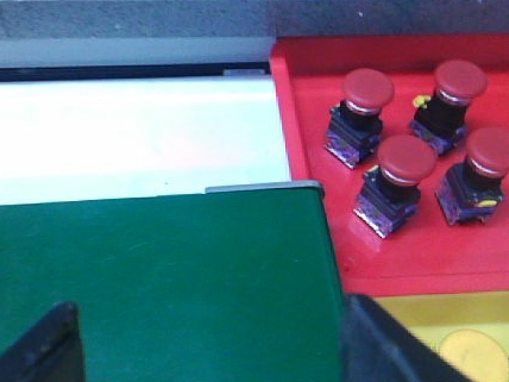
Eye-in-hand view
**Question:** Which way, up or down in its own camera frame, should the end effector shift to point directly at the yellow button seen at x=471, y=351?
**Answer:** Down

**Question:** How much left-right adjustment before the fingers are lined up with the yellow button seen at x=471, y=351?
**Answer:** 13.6 centimeters to the right

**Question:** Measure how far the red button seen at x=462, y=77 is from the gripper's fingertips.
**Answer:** Approx. 38.0 centimeters

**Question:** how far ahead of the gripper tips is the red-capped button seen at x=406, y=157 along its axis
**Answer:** Approx. 27.2 centimeters

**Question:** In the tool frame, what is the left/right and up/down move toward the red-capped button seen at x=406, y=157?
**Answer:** 12.6 centimeters to the right; 5.0 centimeters down

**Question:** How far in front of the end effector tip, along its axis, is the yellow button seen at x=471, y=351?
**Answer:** Approx. 16.6 centimeters

